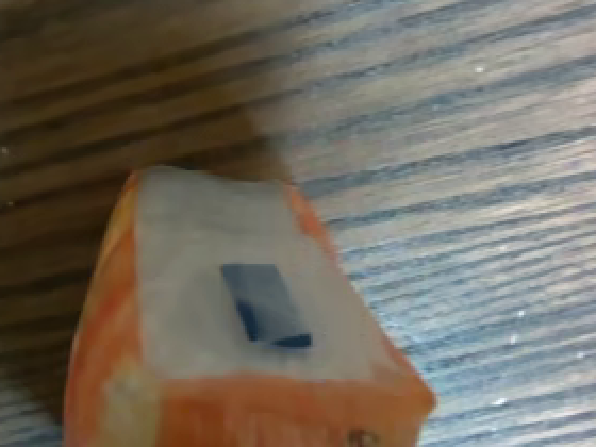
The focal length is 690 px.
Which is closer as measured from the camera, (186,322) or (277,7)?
(186,322)

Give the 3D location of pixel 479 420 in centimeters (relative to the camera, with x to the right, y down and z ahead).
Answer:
(2.8, 3.1, 11.4)

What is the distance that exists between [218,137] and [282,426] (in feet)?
0.151

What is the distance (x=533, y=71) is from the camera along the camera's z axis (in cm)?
9.7

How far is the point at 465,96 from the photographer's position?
96 millimetres

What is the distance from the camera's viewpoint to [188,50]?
8.8cm

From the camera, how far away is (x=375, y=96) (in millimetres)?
94

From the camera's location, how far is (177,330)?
0.197ft

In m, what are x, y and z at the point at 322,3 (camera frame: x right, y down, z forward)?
(0.003, -0.027, 0.089)

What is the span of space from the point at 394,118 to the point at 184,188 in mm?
29

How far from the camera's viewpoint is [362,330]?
68 mm

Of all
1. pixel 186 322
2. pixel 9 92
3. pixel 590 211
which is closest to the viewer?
pixel 186 322

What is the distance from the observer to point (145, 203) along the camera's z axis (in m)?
0.083

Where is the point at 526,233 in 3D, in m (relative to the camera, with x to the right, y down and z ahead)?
(0.031, 0.001, 0.104)

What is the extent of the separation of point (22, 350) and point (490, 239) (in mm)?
69

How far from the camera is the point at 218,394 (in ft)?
0.180

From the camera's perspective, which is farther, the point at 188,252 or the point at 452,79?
the point at 452,79

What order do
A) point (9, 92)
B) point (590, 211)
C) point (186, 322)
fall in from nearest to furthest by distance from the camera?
point (186, 322)
point (9, 92)
point (590, 211)

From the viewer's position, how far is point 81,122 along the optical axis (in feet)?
0.288

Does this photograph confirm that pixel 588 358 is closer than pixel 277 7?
No

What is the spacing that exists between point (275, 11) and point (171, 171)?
0.079 feet

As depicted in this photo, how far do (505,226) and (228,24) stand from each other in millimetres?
48

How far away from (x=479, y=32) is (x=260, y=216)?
0.036 m
